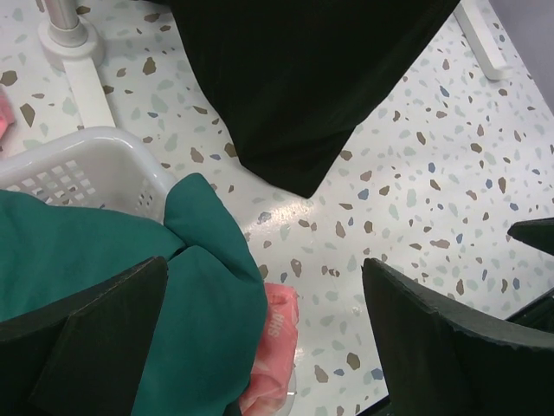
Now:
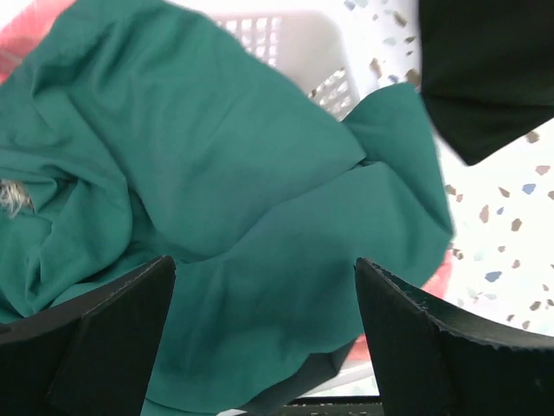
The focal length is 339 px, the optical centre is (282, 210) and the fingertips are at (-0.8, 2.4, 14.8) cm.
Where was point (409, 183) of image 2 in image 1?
[216, 255]
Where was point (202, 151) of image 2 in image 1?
[22, 305]
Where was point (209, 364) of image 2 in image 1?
out of view
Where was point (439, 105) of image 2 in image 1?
[258, 164]
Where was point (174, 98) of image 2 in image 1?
out of view
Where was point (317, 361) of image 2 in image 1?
out of view
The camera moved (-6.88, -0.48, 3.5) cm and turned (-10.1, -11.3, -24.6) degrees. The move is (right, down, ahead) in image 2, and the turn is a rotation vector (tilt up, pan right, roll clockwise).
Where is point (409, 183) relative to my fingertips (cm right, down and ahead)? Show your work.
Match in image 1: (216, 255)
Lens distortion: small
Corrected for the turn = (216, 255) rotated by (10.1, 11.3, 24.6) degrees = (282, 179)
Shift in x = 282 − 409 = -127 px
Pixels from centre = 282 − 282 = 0 px
Depth = (focal length × move right − pixels from centre × move ahead) / shift = (339 × (-6.88) − 0 × 3.5) / (-127) = (-2332.32 − 0) / (-127) = -2332.32 / (-127) = 18.4 cm
Right of the camera = (x − centre x) × depth / focal length = (409 − 282) × 18.4 / 339 = 6.9 cm
Down from the camera = (y − centre y) × depth / focal length = (183 − 210) × 18.4 / 339 = -1.5 cm
From the fingertips = (right, down, depth) − fingertips = (6.9, -1.5, 18.4) − (-0.8, 2.4, 14.8) = (7.7, -3.9, 3.6) cm
Between the fingers? no
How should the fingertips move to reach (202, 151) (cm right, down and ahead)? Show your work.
Match in image 1: (22, 305)
Lens distortion: small
Corrected for the turn = (22, 305) rotated by (10.1, 11.3, 24.6) degrees = (113, 149)
Shift in x = 113 − 202 = -89 px
Pixels from centre = 113 − 282 = -169 px
Depth = (focal length × move right − pixels from centre × move ahead) / shift = (339 × (-6.88) − (-169) × 3.5) / (-89) = (-2332.32 − (-591.5)) / (-89) = -1740.82 / (-89) = 19.6 cm
Right of the camera = (x − centre x) × depth / focal length = (202 − 282) × 19.6 / 339 = -4.6 cm
Down from the camera = (y − centre y) × depth / focal length = (151 − 210) × 19.6 / 339 = -3.4 cm
From the fingertips = (right, down, depth) − fingertips = (-4.6, -3.4, 19.6) − (-0.8, 2.4, 14.8) = (-3.8, -5.8, 4.8) cm
Between the fingers? no
